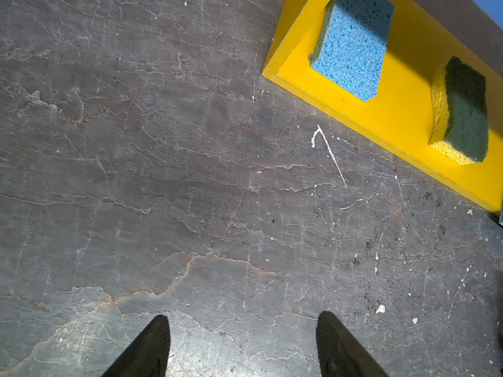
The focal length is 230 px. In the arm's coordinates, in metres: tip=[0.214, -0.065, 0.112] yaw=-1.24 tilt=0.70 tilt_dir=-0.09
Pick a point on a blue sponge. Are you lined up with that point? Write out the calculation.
Blue sponge: at (347, 58)
Going straight down, the gripper lands at: (200, 284)
Error right in the picture ≈ 0.138 m
Error up in the picture ≈ 0.205 m
Picture right, in the arm's axes = (cos(yaw), sin(yaw)) = (cos(-1.24), sin(-1.24)) = (0.325, -0.946)
Picture up, in the arm's axes = (-sin(yaw), cos(yaw)) = (0.946, 0.325)
Move = error right × picture right + error up × picture up = 0.138 × (0.325, -0.946) + 0.205 × (0.946, 0.325) = (0.239, -0.064) m
Target = tip + move = (0.214, -0.065) + (0.239, -0.064) = (0.453, -0.129) m
Distance to move = √(0.239² + (-0.064)²) = 0.247 m
Lined up (within 0.02 m)? 0.247 ≥ 0.02, so no
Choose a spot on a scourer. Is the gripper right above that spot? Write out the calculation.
Scourer: at (458, 139)
Going straight down, the gripper lands at: (200, 284)
Error right in the picture ≈ 0.290 m
Error up in the picture ≈ 0.142 m
Picture right, in the arm's axes = (cos(yaw), sin(yaw)) = (cos(-1.24), sin(-1.24)) = (0.325, -0.946)
Picture up, in the arm's axes = (-sin(yaw), cos(yaw)) = (0.946, 0.325)
Move = error right × picture right + error up × picture up = 0.290 × (0.325, -0.946) + 0.142 × (0.946, 0.325) = (0.229, -0.228) m
Target = tip + move = (0.214, -0.065) + (0.229, -0.228) = (0.443, -0.293) m
Distance to move = √(0.229² + (-0.228)²) = 0.323 m
Lined up (within 0.02 m)? 0.323 ≥ 0.02, so no
